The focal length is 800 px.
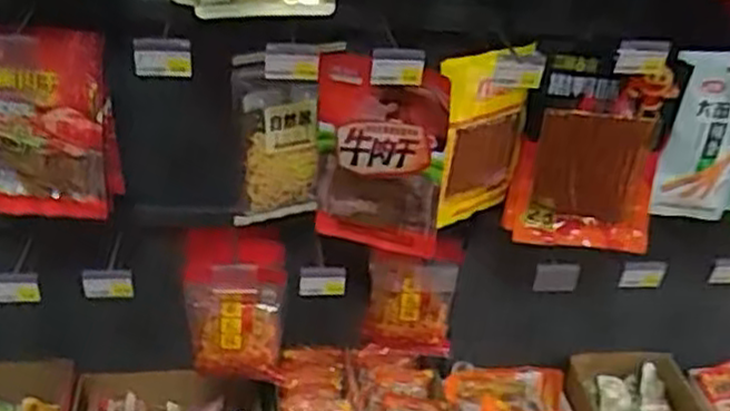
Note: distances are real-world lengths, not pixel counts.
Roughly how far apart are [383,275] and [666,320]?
20.77 inches

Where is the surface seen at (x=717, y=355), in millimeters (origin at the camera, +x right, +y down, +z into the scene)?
(671, 287, 1517)

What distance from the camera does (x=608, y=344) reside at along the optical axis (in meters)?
1.46

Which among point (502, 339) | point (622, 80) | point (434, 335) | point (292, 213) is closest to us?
point (622, 80)

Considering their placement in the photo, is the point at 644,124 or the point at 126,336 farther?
the point at 126,336

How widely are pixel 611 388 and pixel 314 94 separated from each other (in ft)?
2.68

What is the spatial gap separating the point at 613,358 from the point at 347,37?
2.775 ft

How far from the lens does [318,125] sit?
3.466 feet

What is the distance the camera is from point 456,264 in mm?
1098

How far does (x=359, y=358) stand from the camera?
1.38m

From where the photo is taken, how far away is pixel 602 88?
104.8 centimetres

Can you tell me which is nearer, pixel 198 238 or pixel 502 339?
pixel 198 238

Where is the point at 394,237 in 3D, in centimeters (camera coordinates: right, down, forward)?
(4.0, 4.4, 108.4)

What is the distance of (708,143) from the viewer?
1.08m

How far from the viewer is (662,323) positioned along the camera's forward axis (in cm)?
139.9

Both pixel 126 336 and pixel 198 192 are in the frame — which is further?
pixel 126 336

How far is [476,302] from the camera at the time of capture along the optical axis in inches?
52.35

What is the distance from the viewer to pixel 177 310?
4.293 feet

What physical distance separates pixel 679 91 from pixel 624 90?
7.6cm

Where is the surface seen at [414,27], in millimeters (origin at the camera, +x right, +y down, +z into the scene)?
(67, -240, 1099)

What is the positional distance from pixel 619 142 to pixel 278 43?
0.48 meters

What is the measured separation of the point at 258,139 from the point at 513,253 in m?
0.44

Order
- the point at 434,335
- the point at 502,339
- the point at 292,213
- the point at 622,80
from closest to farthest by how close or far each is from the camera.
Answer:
the point at 622,80 < the point at 292,213 < the point at 434,335 < the point at 502,339
